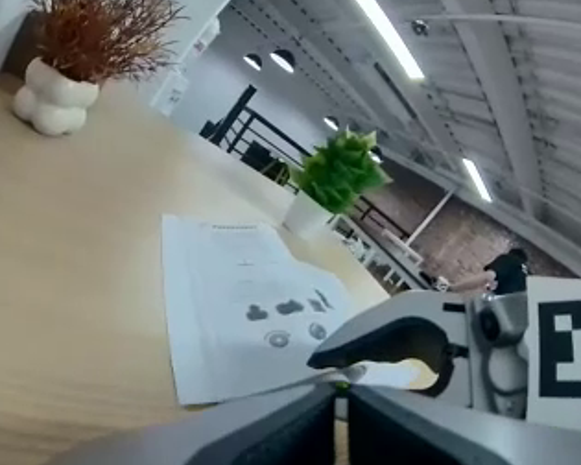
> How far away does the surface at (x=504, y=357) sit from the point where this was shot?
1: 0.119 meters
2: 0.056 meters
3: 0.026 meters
1
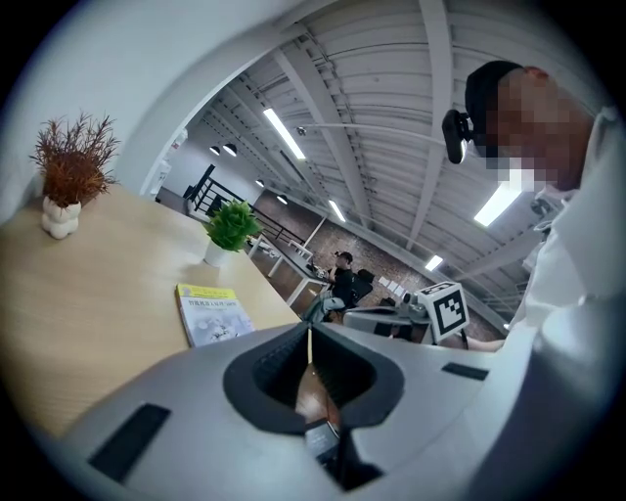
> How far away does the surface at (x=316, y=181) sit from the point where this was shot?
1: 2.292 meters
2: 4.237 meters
2
